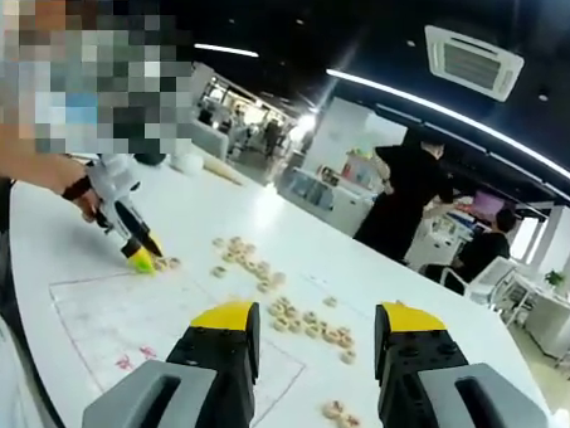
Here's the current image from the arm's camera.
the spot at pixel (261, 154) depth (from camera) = 16.5ft
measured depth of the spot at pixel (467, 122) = 10.8ft
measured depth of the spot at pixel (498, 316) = 2.6ft
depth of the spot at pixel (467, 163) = 15.5ft
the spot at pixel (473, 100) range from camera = 8.5ft
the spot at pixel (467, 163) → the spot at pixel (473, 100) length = 8.7ft
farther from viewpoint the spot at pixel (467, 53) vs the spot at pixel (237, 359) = the spot at pixel (467, 53)
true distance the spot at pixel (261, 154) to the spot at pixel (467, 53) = 13.1ft
